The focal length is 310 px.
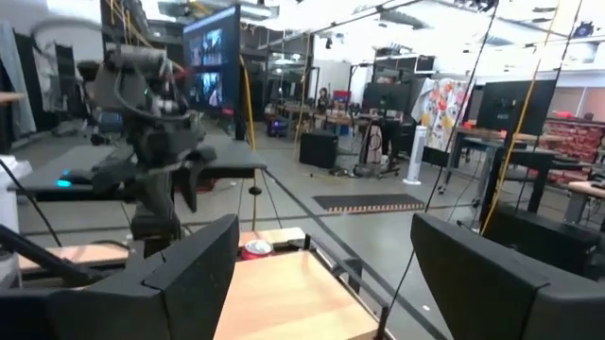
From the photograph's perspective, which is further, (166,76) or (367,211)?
(367,211)

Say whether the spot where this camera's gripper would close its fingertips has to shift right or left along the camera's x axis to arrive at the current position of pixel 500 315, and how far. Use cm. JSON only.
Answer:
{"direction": "right", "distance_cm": 3.3}

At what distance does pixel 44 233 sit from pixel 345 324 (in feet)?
9.238

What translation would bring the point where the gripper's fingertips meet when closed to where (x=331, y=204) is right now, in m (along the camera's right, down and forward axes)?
(0.349, 0.353, 3.335)

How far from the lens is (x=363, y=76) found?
17.609 feet

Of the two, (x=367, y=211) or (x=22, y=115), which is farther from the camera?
(x=22, y=115)

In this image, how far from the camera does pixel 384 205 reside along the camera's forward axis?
3585 millimetres

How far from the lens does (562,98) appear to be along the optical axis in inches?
180.37

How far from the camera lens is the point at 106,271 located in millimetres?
627

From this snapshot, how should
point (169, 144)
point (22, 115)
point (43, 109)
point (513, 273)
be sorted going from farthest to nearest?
1. point (43, 109)
2. point (22, 115)
3. point (169, 144)
4. point (513, 273)

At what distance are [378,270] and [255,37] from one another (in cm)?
448.2

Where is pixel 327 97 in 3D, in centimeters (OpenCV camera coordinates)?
(49.3, -129.5, 534.1)

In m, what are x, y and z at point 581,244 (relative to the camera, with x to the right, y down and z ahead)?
(1.596, 0.410, 1.701)

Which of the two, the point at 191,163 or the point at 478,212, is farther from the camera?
the point at 478,212

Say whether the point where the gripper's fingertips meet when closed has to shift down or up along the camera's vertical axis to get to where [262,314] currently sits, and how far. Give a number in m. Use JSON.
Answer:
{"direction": "down", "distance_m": 0.159}

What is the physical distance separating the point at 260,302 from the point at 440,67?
19.059 feet

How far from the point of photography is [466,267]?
7.6 centimetres

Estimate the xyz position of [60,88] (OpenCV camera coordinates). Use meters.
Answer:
(-3.980, -1.392, 5.026)

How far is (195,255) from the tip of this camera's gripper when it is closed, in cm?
5.1

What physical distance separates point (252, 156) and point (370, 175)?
3.719 meters

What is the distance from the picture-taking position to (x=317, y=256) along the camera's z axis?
531 mm

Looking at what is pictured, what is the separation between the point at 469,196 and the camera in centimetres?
410.2

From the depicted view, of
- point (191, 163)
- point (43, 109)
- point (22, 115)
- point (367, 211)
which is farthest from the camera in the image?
point (43, 109)

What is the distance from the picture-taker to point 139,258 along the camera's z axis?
2.213 feet

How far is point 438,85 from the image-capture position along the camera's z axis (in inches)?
206.42

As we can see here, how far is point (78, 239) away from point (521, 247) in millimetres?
3153

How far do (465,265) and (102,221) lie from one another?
310.8 centimetres
